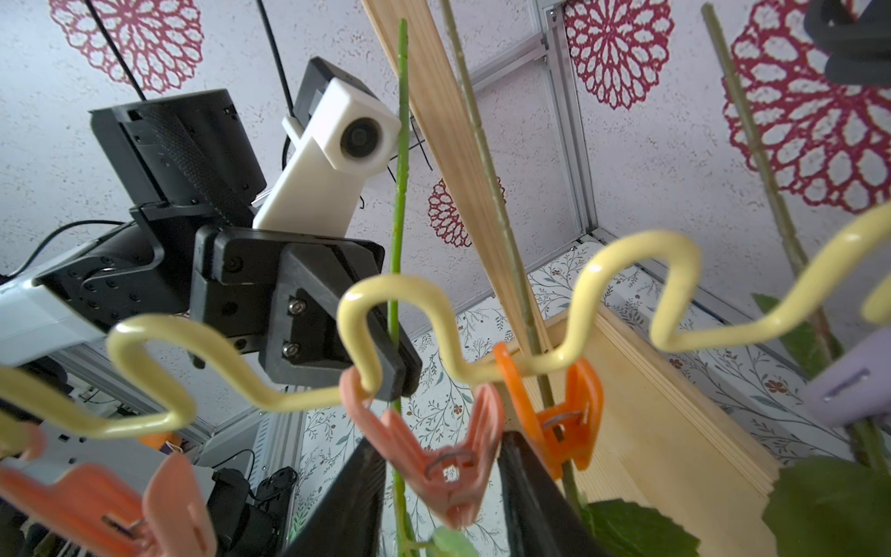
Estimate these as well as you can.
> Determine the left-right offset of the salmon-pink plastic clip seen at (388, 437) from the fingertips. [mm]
Left by 14 mm.
